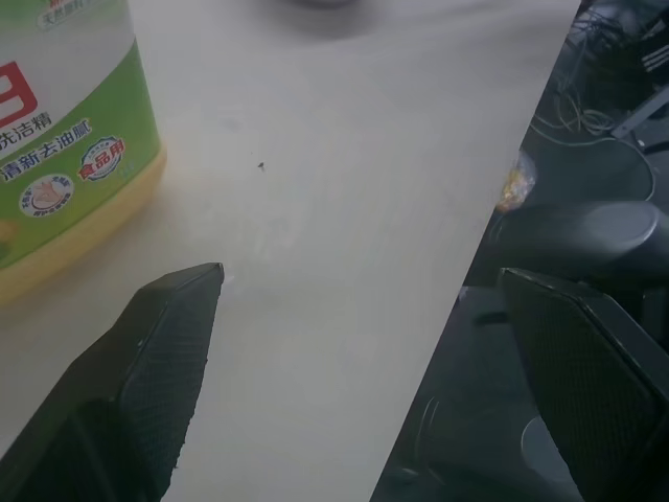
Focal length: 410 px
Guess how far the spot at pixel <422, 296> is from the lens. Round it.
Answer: 26 centimetres.
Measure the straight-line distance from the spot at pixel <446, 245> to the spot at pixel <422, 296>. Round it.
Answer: 5 centimetres.
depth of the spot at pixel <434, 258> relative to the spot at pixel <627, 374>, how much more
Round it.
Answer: 21 centimetres.
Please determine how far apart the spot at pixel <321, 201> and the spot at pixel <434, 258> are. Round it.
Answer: 8 centimetres.
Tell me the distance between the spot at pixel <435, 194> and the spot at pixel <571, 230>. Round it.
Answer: 22 centimetres.
